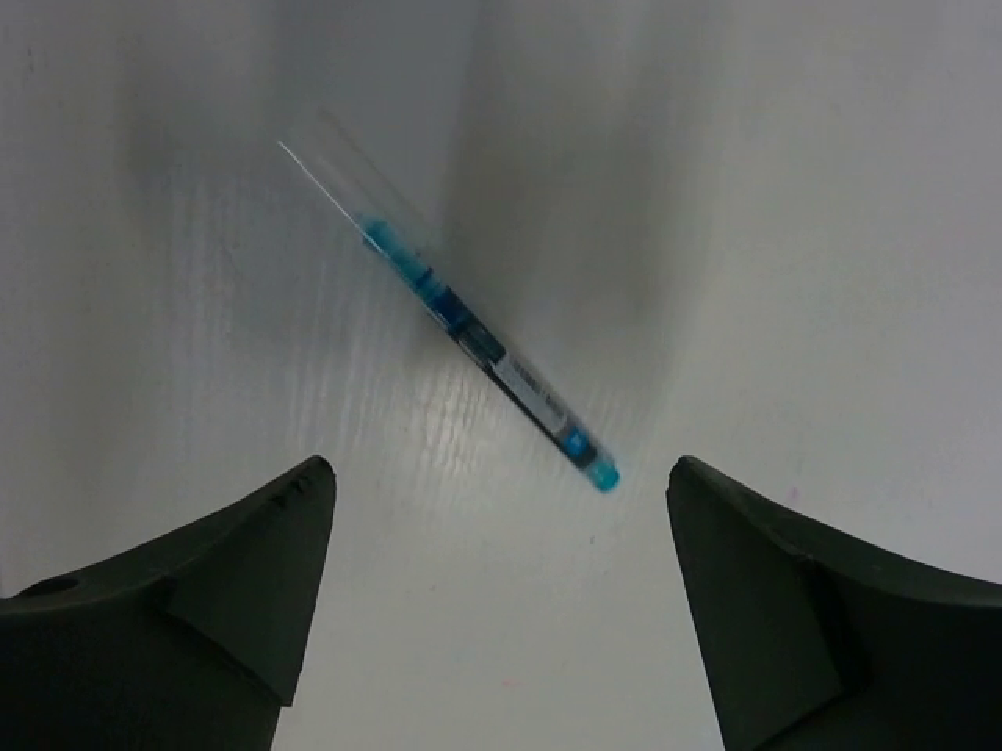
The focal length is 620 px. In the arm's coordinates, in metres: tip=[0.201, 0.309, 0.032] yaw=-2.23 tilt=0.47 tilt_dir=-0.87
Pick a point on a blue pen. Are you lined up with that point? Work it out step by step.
Blue pen: at (486, 337)
Where the gripper would land: (485, 401)
Offset right in the picture ≈ 0.001 m
Offset up in the picture ≈ 0.022 m
Picture right, in the arm's axes = (cos(yaw), sin(yaw)) = (cos(-2.23), sin(-2.23)) = (-0.612, -0.790)
Picture up, in the arm's axes = (-sin(yaw), cos(yaw)) = (0.790, -0.612)
Move = offset right × picture right + offset up × picture up = 0.001 × (-0.612, -0.790) + 0.022 × (0.790, -0.612) = (0.017, -0.014) m
Goal = tip + move = (0.201, 0.309) + (0.017, -0.014) = (0.218, 0.295) m
Distance to move = √(0.017² + (-0.014)²) = 0.022 m
Lined up (within 0.02 m)? 0.022 ≥ 0.02, so no
